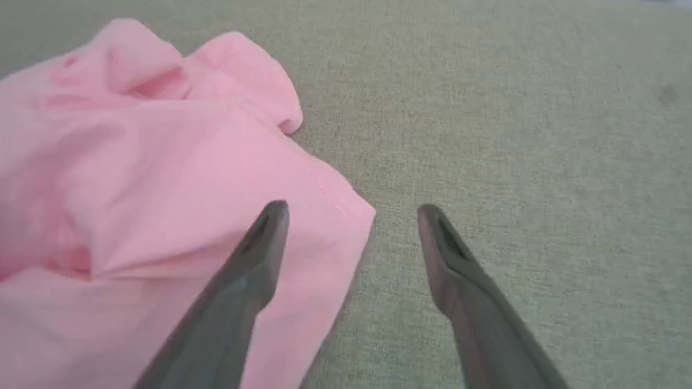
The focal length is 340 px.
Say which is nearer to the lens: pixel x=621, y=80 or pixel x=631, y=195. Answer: Pixel x=631, y=195 sits closer.
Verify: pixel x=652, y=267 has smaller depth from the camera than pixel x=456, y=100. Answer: Yep
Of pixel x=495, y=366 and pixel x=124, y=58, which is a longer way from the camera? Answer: Pixel x=124, y=58, it's more distant.
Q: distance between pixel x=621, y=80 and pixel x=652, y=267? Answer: About 13.0 centimeters apart.
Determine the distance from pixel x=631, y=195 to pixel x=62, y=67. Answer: Somewhere around 28.3 centimeters.
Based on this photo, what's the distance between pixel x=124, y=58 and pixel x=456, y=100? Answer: My estimate is 18.4 centimeters.
